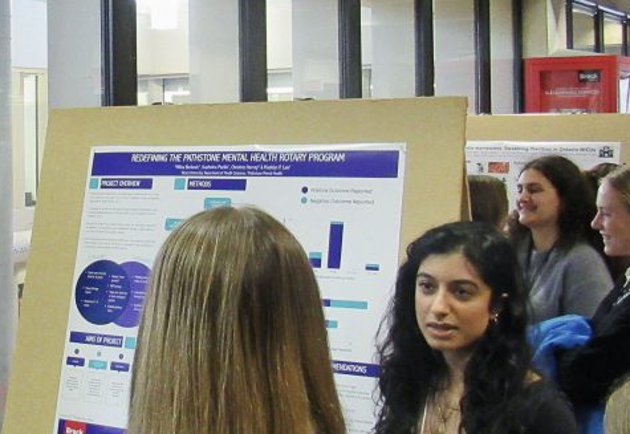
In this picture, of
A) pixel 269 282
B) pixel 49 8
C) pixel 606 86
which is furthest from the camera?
pixel 606 86

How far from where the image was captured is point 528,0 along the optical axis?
941cm

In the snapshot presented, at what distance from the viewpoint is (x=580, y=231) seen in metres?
3.33

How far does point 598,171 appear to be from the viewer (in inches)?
152

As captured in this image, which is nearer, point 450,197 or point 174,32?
point 450,197

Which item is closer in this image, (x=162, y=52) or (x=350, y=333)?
(x=350, y=333)

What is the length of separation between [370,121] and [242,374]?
3.24 feet

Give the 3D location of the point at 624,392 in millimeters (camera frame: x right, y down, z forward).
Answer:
(373, 212, 1374)

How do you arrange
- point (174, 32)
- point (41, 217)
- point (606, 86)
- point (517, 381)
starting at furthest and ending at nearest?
point (606, 86) → point (174, 32) → point (41, 217) → point (517, 381)

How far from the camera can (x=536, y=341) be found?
106 inches

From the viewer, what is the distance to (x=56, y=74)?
15.6 feet

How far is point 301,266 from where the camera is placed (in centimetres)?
112

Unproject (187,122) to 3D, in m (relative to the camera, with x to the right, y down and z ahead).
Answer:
(-0.25, -0.19, 2.16)

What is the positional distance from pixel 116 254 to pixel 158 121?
0.28 m

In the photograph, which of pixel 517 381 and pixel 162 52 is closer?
pixel 517 381

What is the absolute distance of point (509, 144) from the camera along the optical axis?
4.48 meters

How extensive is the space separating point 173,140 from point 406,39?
590 cm

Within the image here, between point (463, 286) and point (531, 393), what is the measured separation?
8.2 inches

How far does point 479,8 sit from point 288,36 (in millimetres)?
2721

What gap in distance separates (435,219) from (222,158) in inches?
17.5

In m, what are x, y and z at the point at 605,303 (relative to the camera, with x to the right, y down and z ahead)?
(0.76, 0.23, 2.96)

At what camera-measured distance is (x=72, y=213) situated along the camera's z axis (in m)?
2.23

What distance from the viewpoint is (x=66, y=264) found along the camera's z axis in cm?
220
